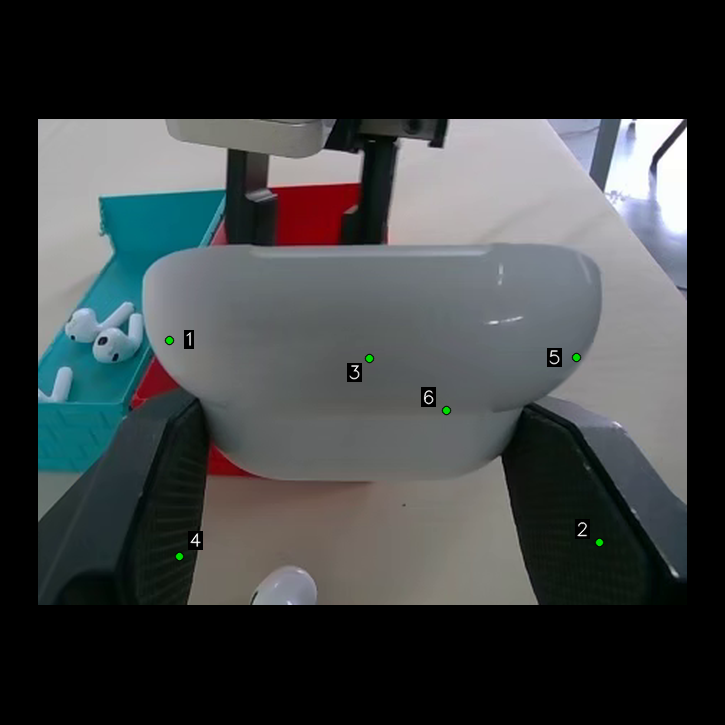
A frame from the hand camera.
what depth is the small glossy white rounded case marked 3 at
roughly 7.6 cm
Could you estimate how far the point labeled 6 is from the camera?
roughly 8.1 cm
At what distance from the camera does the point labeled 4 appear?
roughly 7.7 cm
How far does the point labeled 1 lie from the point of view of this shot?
roughly 7.4 cm
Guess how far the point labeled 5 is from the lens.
roughly 7.8 cm
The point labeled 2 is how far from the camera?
roughly 7.0 cm
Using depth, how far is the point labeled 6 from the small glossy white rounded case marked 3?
roughly 1.4 cm
